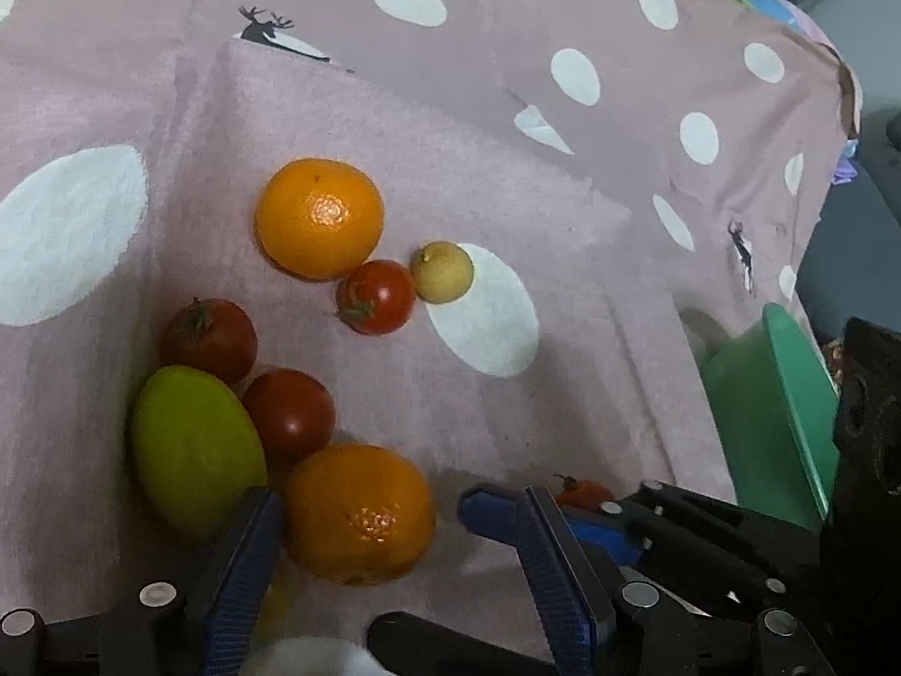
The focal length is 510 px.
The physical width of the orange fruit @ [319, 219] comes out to 4.5 cm.
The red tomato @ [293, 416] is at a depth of 14.0 cm.
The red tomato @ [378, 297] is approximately 2.9 cm in width.
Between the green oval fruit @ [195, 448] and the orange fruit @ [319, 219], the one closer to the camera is the green oval fruit.
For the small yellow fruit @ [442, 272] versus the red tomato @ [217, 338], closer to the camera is the red tomato.
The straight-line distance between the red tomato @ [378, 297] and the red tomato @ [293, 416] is 6.0 cm.
